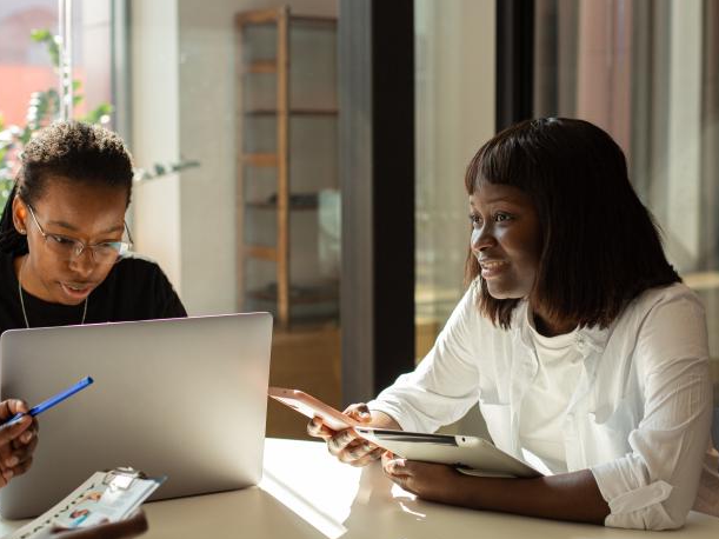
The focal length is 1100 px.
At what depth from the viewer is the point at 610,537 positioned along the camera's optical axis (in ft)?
4.89

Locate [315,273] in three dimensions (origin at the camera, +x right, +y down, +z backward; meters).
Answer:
(-0.13, 0.01, -3.18)

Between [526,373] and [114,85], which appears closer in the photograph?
[526,373]

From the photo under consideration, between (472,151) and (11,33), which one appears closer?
(11,33)

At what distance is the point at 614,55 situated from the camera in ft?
10.9

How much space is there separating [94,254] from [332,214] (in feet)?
4.46

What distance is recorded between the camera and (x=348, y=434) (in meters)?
1.74

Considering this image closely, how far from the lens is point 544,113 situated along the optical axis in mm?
3433

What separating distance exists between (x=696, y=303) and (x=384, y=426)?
1.90 ft

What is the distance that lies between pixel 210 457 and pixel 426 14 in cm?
198

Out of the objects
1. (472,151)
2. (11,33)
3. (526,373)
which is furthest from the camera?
(472,151)

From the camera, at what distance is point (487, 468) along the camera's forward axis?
1.60 meters

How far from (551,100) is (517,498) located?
2.10m

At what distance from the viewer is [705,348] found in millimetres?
1650

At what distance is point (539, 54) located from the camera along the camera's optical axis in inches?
136

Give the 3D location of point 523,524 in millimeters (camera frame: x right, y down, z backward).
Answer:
(229, 356, -1536)

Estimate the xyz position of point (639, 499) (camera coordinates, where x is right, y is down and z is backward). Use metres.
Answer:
(0.39, 0.32, -1.52)

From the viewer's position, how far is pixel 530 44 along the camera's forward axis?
11.3 feet

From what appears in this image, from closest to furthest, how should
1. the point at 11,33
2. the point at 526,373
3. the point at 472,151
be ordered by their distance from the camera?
the point at 526,373 → the point at 11,33 → the point at 472,151

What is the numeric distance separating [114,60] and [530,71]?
132 centimetres

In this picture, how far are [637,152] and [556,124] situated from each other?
5.09ft

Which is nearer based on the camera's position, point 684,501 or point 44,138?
point 684,501

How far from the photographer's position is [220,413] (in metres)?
1.60
